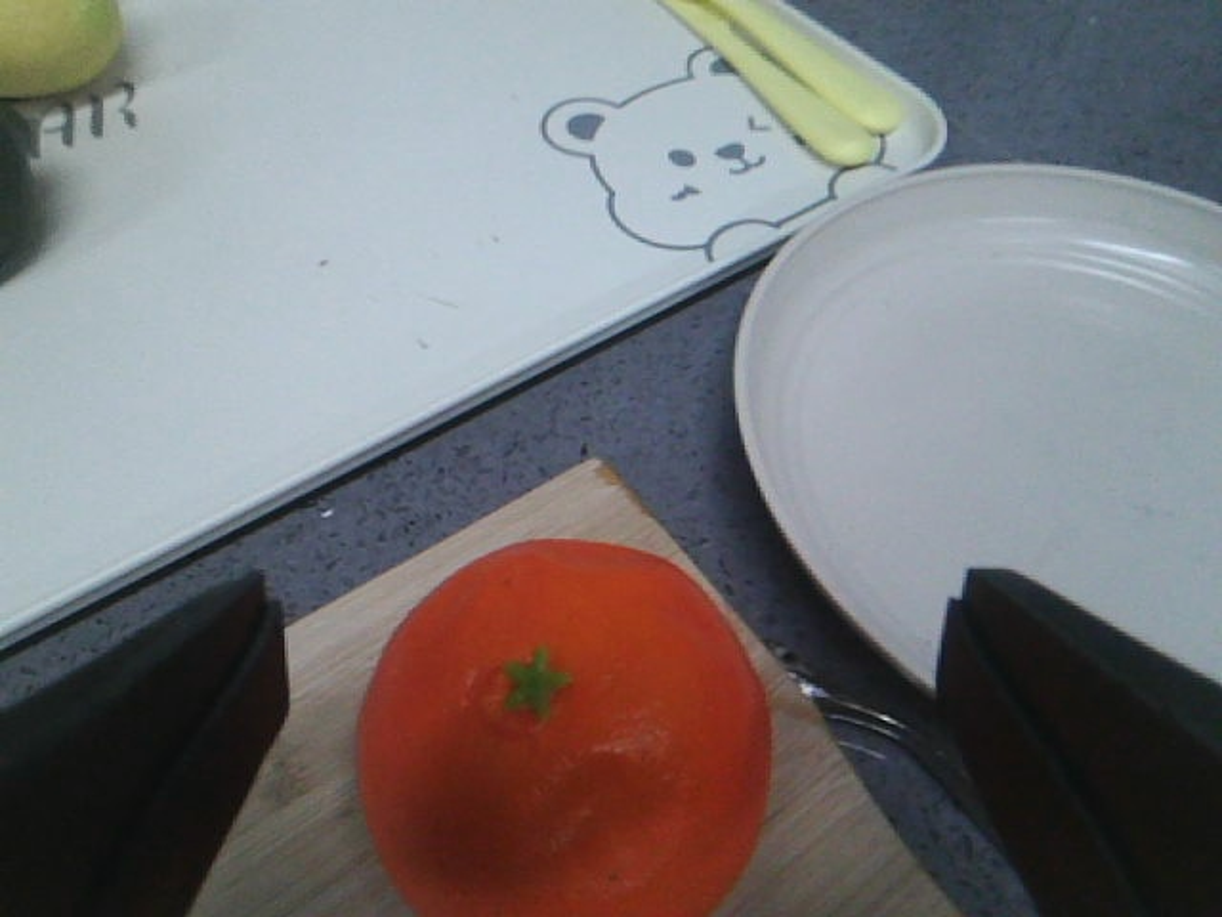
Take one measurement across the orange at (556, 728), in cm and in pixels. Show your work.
Physical size ≈ 6.9 cm
Endpoints: (359, 728), (768, 728)
Size in the image = 768 − 359 = 409 px
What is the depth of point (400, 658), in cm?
15.7
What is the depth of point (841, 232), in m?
0.280
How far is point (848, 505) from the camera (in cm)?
23.9
